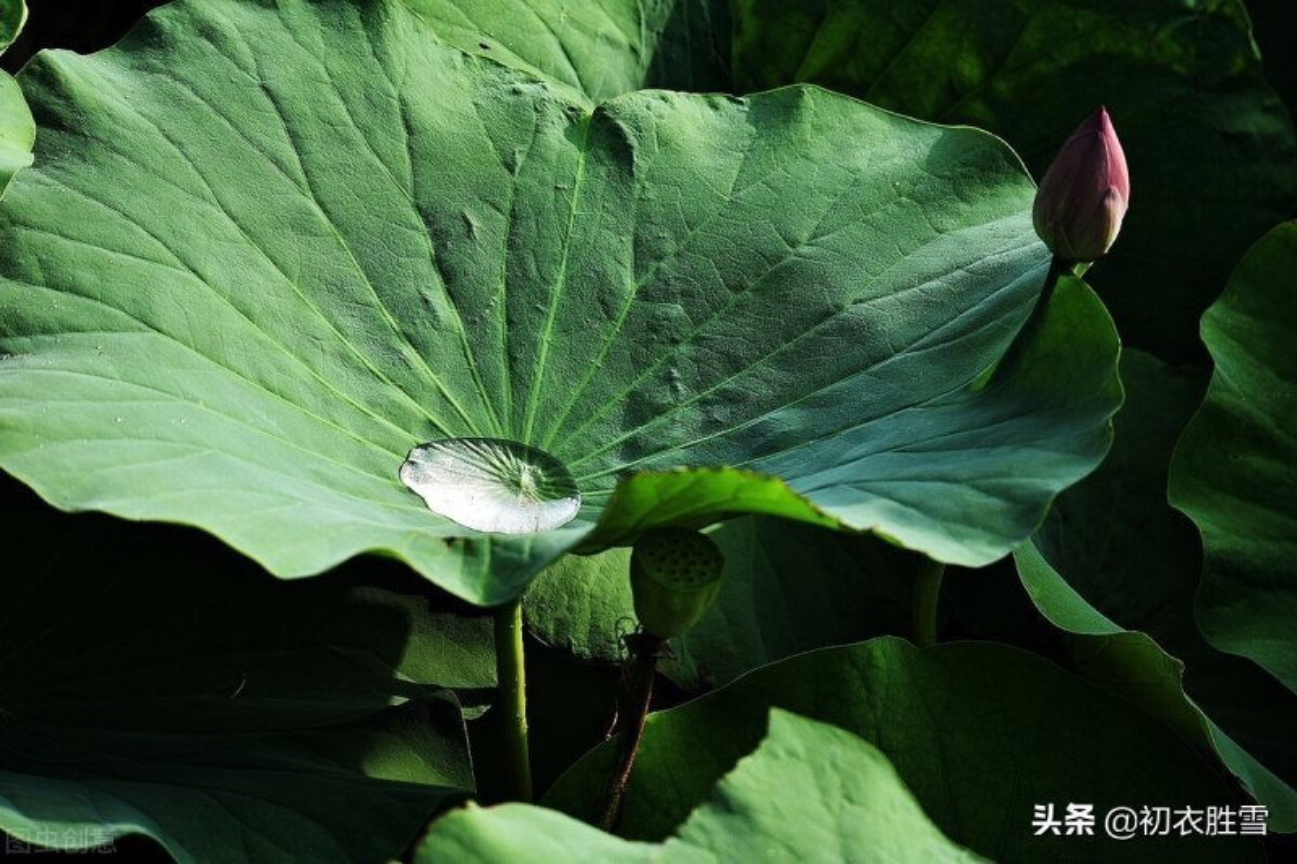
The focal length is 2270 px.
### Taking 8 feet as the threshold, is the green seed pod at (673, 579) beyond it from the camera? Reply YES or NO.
NO.

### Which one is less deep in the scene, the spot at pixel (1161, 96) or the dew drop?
dew drop

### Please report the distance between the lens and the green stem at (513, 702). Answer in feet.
4.2

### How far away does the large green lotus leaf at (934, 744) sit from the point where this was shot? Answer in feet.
4.2

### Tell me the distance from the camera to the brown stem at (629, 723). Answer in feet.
3.9

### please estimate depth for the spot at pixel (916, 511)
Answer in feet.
3.7

